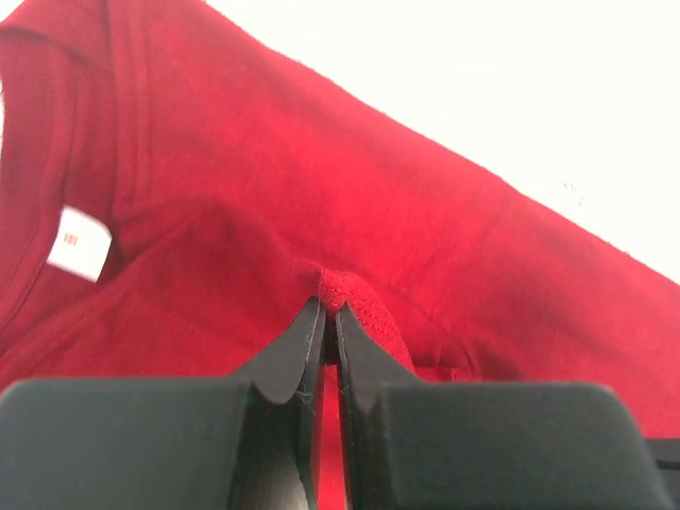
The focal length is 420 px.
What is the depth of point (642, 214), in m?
0.298
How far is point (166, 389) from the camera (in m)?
0.033
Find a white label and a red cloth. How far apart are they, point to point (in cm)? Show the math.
White label: at (81, 247), depth ≈ 19.0 cm
Red cloth: at (251, 190), depth ≈ 20.9 cm
Difference across the image ≈ 8.0 cm
Depth difference = 20.9 - 19.0 = 1.9 cm
Distance = √(difference across the image² + depth difference²) = √(8.0² + 1.9²) = 8.2 cm
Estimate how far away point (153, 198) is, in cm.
19.5
